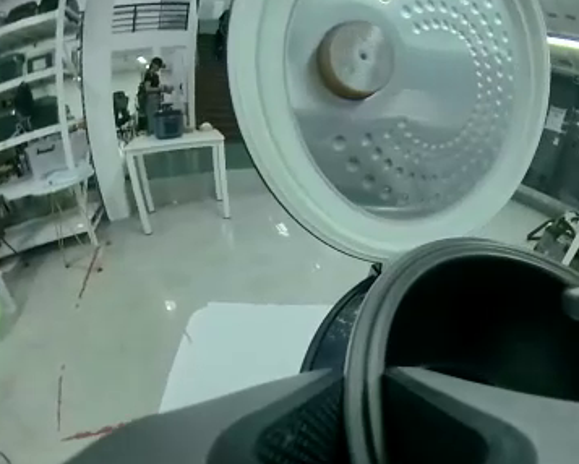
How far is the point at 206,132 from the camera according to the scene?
230.7cm

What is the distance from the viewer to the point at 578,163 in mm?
2279

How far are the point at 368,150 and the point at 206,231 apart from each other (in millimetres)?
2260

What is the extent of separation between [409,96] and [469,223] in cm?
12.5

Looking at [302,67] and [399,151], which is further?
[399,151]

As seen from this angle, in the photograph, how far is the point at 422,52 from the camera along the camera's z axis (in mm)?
119

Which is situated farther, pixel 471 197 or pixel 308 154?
pixel 471 197

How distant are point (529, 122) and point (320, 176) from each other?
0.206 meters

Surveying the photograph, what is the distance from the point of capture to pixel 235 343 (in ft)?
1.209

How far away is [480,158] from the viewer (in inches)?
6.43

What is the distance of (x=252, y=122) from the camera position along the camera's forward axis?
0.113 m

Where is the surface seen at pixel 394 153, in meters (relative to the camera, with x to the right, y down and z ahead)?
(0.067, -0.053, 0.147)

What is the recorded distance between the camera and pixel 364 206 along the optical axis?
0.158 metres

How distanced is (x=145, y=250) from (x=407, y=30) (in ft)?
7.449

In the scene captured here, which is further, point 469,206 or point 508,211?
point 508,211

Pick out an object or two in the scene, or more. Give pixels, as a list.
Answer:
- rice cooker [330,338]

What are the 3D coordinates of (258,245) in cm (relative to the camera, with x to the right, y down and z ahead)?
(-25.1, 11.1, 204.1)

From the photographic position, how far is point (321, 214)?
14.1 cm
